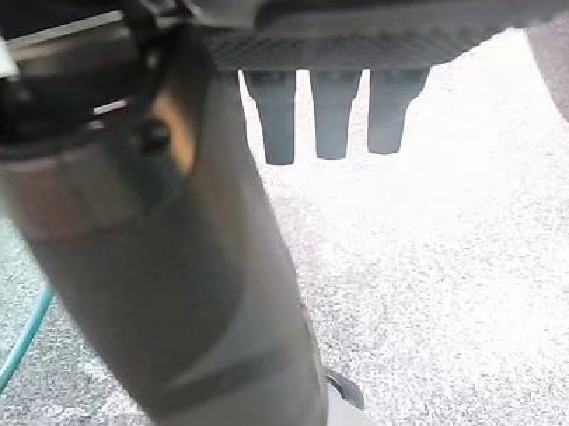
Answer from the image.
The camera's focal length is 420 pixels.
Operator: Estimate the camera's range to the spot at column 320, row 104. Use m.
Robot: about 0.108 meters
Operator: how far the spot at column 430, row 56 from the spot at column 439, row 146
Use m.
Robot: about 0.594 meters
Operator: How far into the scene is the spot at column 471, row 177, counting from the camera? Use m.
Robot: about 0.609 meters
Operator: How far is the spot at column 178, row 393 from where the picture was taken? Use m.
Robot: about 0.077 meters
